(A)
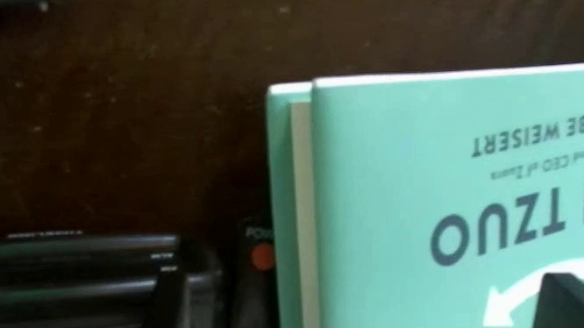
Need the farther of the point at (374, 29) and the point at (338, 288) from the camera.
point at (374, 29)
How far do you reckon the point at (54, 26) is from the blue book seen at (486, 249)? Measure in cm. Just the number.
13.7
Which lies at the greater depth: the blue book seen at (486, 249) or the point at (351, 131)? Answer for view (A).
blue book seen at (486, 249)
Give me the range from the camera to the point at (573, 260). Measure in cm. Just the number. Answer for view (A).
20.1
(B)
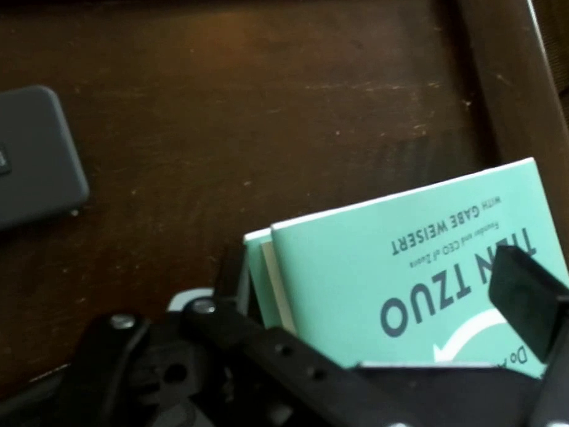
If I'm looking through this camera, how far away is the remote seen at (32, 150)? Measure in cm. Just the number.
15.4
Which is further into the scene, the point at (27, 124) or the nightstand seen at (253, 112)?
nightstand seen at (253, 112)
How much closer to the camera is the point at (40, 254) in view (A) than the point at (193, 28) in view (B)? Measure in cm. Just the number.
3.7
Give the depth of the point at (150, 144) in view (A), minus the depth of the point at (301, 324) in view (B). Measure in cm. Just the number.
4.3
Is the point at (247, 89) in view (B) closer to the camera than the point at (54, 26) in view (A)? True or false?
false
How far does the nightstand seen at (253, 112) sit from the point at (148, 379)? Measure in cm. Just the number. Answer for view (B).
13.5
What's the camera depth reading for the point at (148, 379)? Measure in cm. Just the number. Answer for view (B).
11.0
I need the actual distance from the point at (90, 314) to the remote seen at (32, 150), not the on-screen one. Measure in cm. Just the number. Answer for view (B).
6.6
